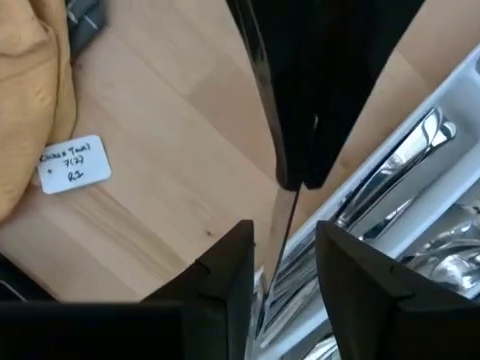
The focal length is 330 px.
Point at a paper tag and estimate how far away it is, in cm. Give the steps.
Position in the image: (72, 164)
Opposite edges: (37, 174), (106, 155)
Span in pixels = √((106 − 37)² + (174 − 155)²) = 72 px
Real span ≈ 5.2 cm
Distance from the camera = focal length × real span / span in pixels = 330 × 5.2 / 72 = 23.8 cm
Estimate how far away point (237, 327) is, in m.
0.07
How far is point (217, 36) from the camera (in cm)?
24.8
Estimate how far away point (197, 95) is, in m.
0.25
